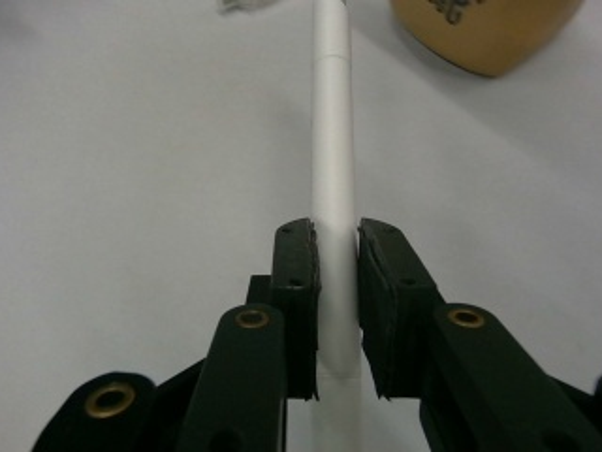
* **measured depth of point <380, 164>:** 17.6 centimeters
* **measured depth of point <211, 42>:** 21.8 centimeters
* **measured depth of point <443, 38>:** 17.9 centimeters
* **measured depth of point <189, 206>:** 17.9 centimeters
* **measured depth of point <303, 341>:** 7.5 centimeters
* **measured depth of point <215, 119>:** 19.7 centimeters
